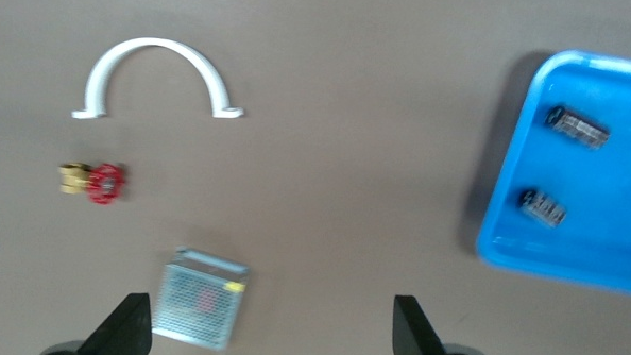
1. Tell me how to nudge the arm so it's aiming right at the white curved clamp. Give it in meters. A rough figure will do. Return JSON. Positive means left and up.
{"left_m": 0.23, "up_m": 0.12}
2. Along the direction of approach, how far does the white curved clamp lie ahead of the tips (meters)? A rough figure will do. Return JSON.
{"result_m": 0.33}
